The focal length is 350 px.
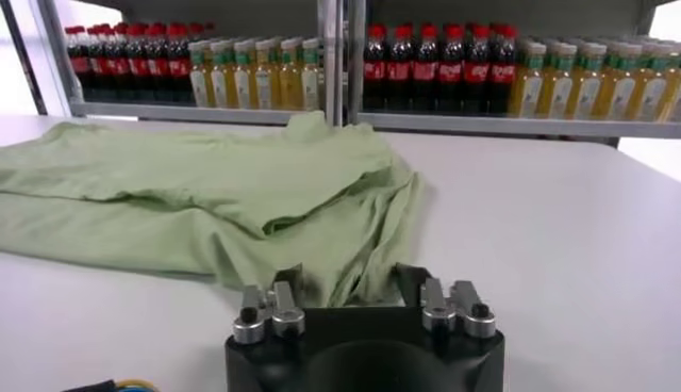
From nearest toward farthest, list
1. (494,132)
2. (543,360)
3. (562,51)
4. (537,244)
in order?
(543,360), (537,244), (562,51), (494,132)

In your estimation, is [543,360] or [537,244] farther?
[537,244]

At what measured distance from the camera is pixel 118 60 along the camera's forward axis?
1099mm

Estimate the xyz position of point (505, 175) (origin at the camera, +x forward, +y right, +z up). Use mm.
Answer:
(421, 196, 27)

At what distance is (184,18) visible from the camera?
1.309 meters

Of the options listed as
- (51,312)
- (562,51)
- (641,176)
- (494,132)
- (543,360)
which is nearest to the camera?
(543,360)

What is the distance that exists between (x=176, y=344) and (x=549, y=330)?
0.726ft

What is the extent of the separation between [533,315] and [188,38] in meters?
1.204

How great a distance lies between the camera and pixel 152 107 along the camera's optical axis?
111.4 cm

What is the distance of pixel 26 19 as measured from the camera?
1740 mm

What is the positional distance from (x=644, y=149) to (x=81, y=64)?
196.4 cm

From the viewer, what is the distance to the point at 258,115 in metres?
1.067

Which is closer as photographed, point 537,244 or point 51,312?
point 51,312

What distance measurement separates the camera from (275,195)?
13.68 inches

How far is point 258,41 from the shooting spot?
3.609 feet

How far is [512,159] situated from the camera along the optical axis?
0.470 meters

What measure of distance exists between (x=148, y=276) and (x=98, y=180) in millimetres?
194

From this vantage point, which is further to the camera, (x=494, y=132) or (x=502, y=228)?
(x=494, y=132)

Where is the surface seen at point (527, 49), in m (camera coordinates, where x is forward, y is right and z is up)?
(0.919, 0.487, 0.392)

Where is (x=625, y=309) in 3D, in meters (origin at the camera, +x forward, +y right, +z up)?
(0.224, 0.182, -0.073)

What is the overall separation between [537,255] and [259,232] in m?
0.226

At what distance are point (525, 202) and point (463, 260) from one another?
5.34 inches

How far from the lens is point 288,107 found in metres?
1.073
